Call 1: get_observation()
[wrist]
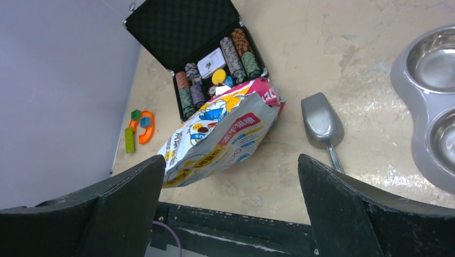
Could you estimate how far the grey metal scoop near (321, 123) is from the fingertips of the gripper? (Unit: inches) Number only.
16.0

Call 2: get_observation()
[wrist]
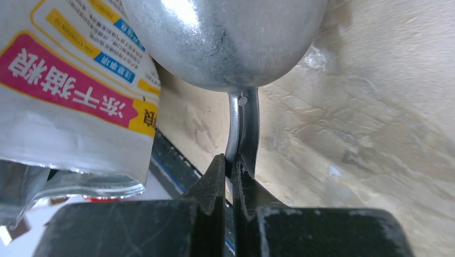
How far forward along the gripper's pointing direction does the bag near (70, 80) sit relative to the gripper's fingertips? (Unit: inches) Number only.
2.0

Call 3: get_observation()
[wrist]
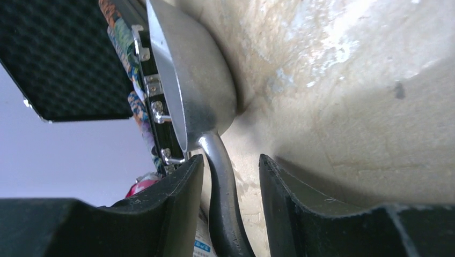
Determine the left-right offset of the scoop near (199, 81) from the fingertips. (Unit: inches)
left by 0.7

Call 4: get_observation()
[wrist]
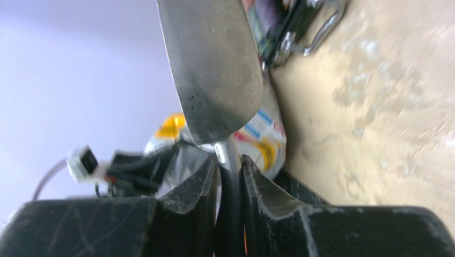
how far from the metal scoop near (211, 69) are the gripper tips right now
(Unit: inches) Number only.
3.1

